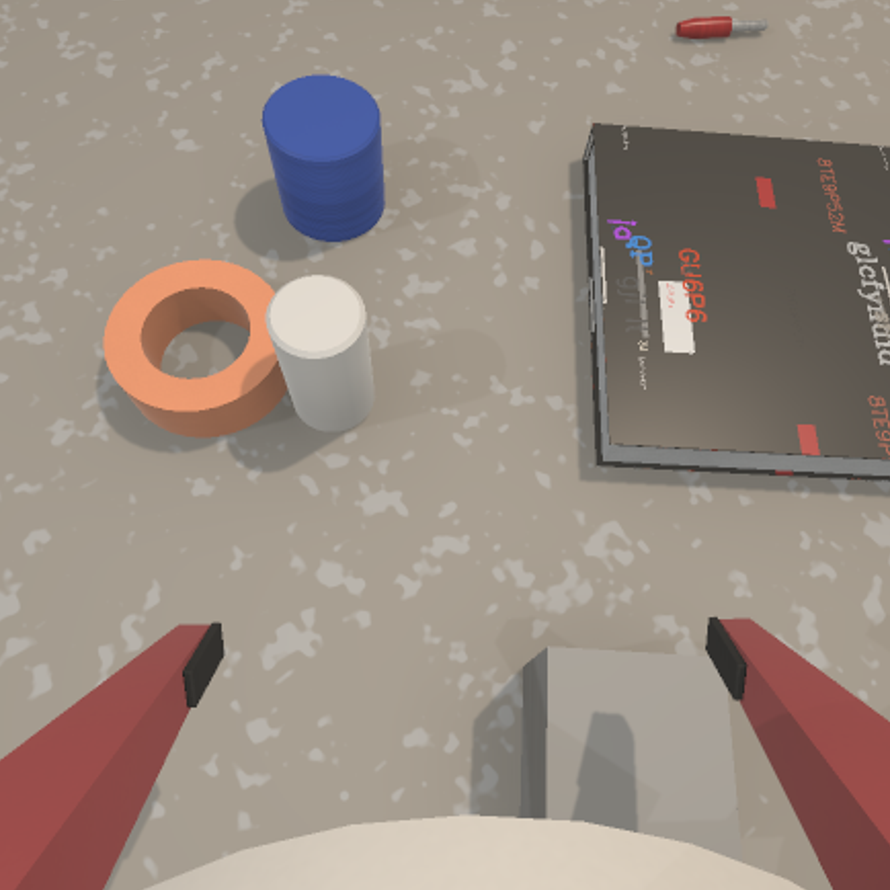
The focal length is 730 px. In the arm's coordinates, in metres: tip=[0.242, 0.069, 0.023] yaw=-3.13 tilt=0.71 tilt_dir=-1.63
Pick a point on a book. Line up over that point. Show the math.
Book: at (854, 312)
Where the gripper would land if lowered straight down: (448, 676)
Error right in the picture ~ 0.133 m
Error up in the picture ~ 0.112 m
Picture right, in the arm's axes = (cos(yaw), sin(yaw)) = (cos(-3.13), sin(-3.13)) = (-1.000, -0.012)
Picture up, in the arm's axes = (-sin(yaw), cos(yaw)) = (0.012, -1.000)
Move = error right * picture right + error up * picture up = 0.133 * (-1.000, -0.012) + 0.112 * (0.012, -1.000) = (-0.132, -0.114) m
New position = tip + move = (0.242, 0.069) + (-0.132, -0.114) = (0.110, -0.045) m
Length of the move = sqrt((-0.132)**2 + (-0.114)**2) = 0.174 m
Already lined up (within 0.02 m)? 0.174 >= 0.02, so no
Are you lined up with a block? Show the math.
Block: at (630, 745)
Where the gripper would land if lowered straight down: (448, 676)
Error right in the picture ~ 0.039 m
Error up in the picture ~ -0.018 m
Picture right, in the arm's axes = (cos(yaw), sin(yaw)) = (cos(-3.13), sin(-3.13)) = (-1.000, -0.012)
Picture up, in the arm's axes = (-sin(yaw), cos(yaw)) = (0.012, -1.000)
Move = error right * picture right + error up * picture up = 0.039 * (-1.000, -0.012) + (-0.018) * (0.012, -1.000) = (-0.039, 0.018) m
New position = tip + move = (0.242, 0.069) + (-0.039, 0.018) = (0.203, 0.087) m
Length of the move = sqrt((-0.039)**2 + 0.018**2) = 0.043 m
Lined up (within 0.02 m)? 0.043 >= 0.02, so no
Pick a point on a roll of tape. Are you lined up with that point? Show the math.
Roll of tape: at (175, 312)
Where the gripper would land if lowered straight down: (448, 676)
Error right in the picture ~ -0.088 m
Error up in the picture ~ 0.109 m
Picture right, in the arm's axes = (cos(yaw), sin(yaw)) = (cos(-3.13), sin(-3.13)) = (-1.000, -0.012)
Picture up, in the arm's axes = (-sin(yaw), cos(yaw)) = (0.012, -1.000)
Move = error right * picture right + error up * picture up = -0.088 * (-1.000, -0.012) + 0.109 * (0.012, -1.000) = (0.089, -0.108) m
New position = tip + move = (0.242, 0.069) + (0.089, -0.108) = (0.331, -0.039) m
Length of the move = sqrt(0.089**2 + (-0.108)**2) = 0.140 m
Lined up (within 0.02 m)? 0.140 >= 0.02, so no
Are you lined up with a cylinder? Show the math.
Cylinder: at (322, 351)
Where the gripper would land if lowered straight down: (448, 676)
Error right in the picture ~ -0.034 m
Error up in the picture ~ 0.074 m
Picture right, in the arm's axes = (cos(yaw), sin(yaw)) = (cos(-3.13), sin(-3.13)) = (-1.000, -0.012)
Picture up, in the arm's axes = (-sin(yaw), cos(yaw)) = (0.012, -1.000)
Move = error right * picture right + error up * picture up = -0.034 * (-1.000, -0.012) + 0.074 * (0.012, -1.000) = (0.035, -0.074) m
New position = tip + move = (0.242, 0.069) + (0.035, -0.074) = (0.277, -0.005) m
Length of the move = sqrt(0.035**2 + (-0.074)**2) = 0.082 m
Lined up (within 0.02 m)? 0.082 >= 0.02, so no
